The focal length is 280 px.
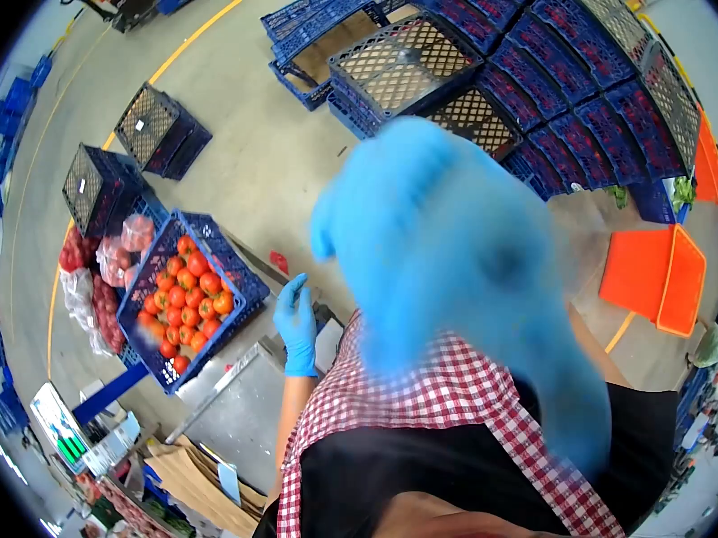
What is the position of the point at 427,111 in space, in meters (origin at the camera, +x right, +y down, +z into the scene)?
(0.262, -0.623, 0.936)

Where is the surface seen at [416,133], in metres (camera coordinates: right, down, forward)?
(0.222, -0.540, 0.992)

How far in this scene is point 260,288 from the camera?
0.761m

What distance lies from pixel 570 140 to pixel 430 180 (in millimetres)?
609

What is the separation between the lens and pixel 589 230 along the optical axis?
3.951ft

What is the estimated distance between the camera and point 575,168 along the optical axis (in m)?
0.836

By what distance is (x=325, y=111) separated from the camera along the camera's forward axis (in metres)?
1.243

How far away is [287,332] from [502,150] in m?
1.065

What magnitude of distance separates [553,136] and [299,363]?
1.174m

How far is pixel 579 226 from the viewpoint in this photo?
3.984ft

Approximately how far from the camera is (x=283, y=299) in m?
0.434

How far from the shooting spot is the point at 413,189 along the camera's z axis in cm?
108.4

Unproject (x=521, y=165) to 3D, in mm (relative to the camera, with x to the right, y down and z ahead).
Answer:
(782, -509, 1108)

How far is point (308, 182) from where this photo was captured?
137.5 cm

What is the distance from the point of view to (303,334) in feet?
1.322
